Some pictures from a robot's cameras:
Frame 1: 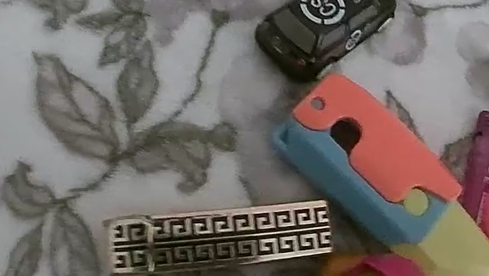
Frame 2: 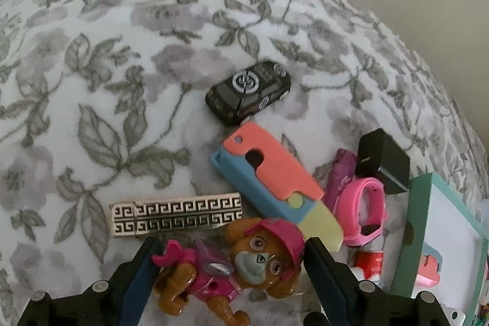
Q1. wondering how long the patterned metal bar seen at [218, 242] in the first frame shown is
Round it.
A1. 8 centimetres

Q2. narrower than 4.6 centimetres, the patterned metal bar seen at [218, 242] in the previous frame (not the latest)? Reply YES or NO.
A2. YES

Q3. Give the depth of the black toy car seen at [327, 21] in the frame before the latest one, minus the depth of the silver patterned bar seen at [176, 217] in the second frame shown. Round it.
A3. 2 centimetres

